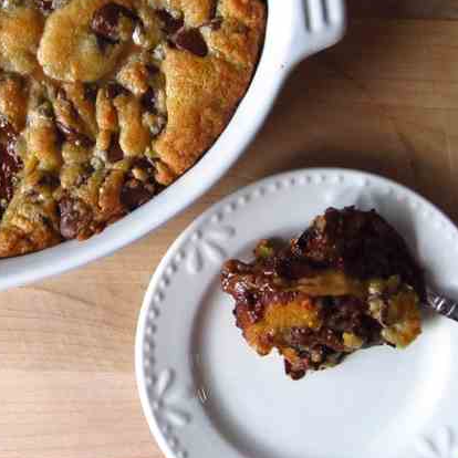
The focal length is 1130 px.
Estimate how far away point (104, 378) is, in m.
0.441
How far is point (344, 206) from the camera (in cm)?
43.1
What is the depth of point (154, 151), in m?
0.404
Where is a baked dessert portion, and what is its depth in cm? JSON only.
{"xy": [328, 291], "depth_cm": 40.5}
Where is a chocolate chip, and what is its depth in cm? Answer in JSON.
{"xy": [110, 20], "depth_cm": 39.8}
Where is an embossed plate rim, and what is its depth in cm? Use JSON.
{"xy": [201, 271], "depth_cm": 42.7}
